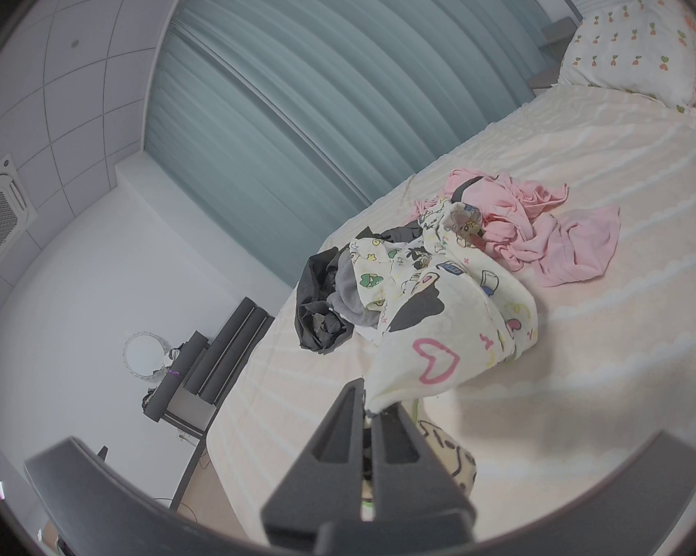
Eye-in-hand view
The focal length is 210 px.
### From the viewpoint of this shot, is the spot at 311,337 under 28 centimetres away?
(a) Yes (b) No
b

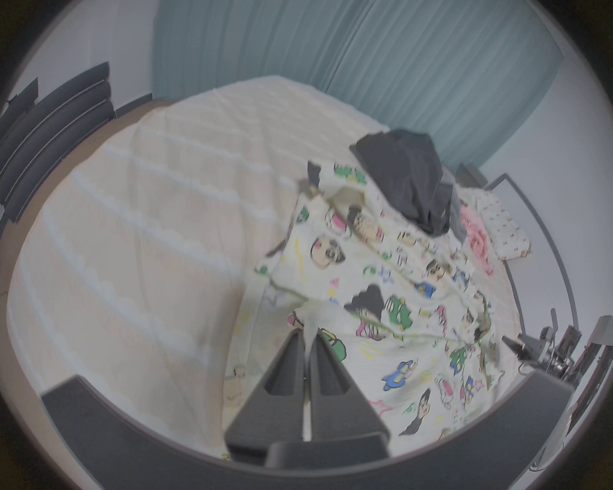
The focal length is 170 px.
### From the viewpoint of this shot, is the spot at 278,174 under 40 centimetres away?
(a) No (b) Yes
b

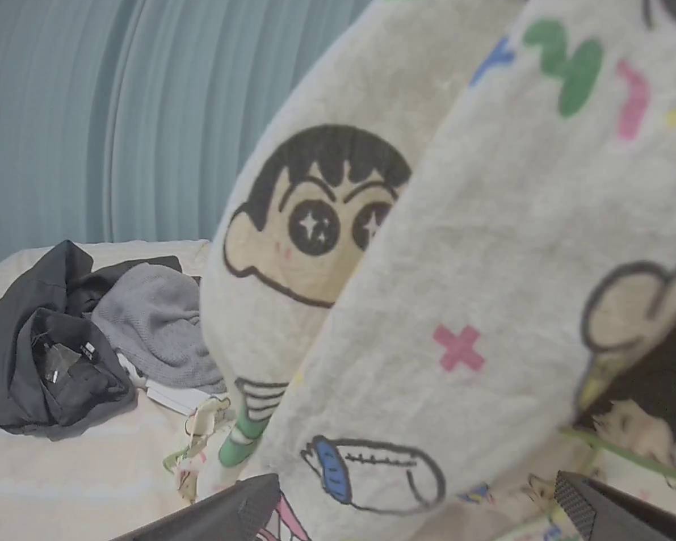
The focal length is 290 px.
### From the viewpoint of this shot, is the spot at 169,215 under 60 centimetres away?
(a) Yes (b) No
b

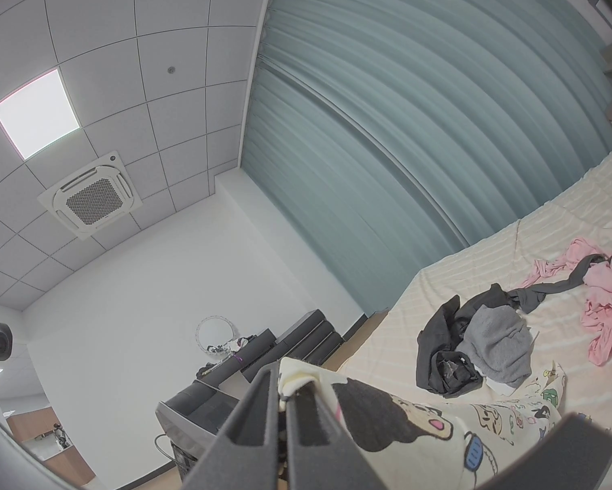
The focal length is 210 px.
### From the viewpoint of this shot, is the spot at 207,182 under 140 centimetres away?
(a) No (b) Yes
a

